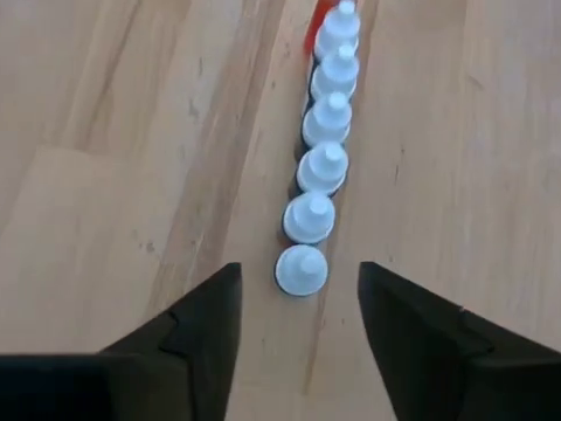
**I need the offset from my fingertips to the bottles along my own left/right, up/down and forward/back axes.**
0.9 cm right, 2.9 cm up, 3.3 cm forward

